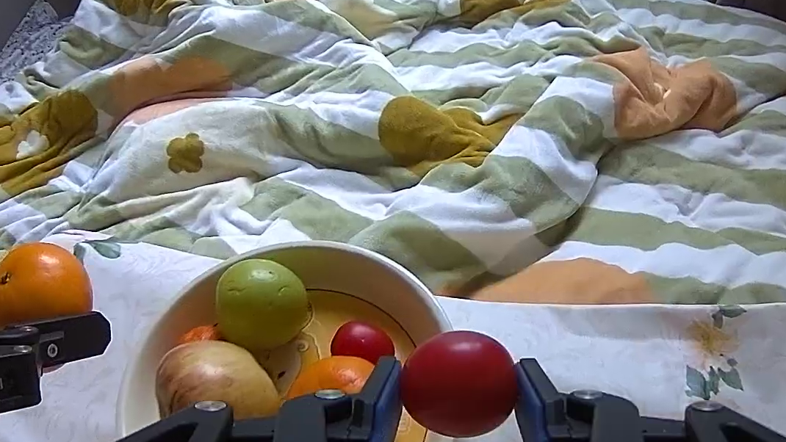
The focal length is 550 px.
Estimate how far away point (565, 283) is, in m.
0.514
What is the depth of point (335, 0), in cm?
94.5
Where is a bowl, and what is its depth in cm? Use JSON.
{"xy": [391, 297], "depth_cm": 31.6}
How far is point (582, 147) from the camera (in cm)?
66.3
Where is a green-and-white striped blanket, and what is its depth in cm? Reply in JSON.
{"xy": [469, 122], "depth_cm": 73.6}
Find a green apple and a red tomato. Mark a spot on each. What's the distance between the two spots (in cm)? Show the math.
Green apple: pixel (261, 301), depth ≈ 28.6 cm
Red tomato: pixel (460, 377), depth ≈ 12.6 cm
Difference across the image ≈ 10.7 cm
Depth difference = 28.6 - 12.6 = 16.0 cm
Straight-line distance = √(difference across the image² + depth difference²) = √(10.7² + 16.0²) = 19.2 cm
